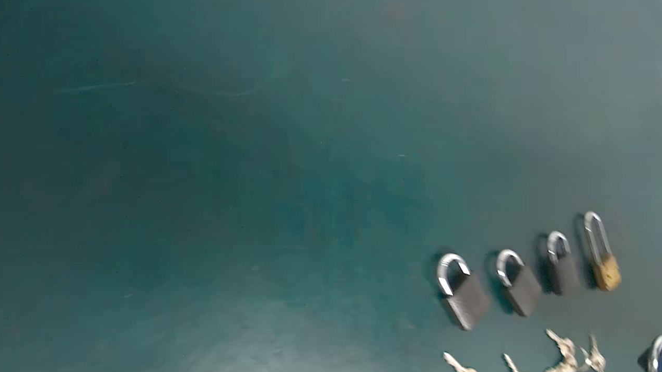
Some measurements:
Query: If x-coordinates increased from the right edge toward the left edge, would the lock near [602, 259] have a lower x-coordinate than the padlock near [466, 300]?
Result: yes
Query: Which way should I push the padlock to get it closer to the lock: left or right, from the camera's view?
Result: right
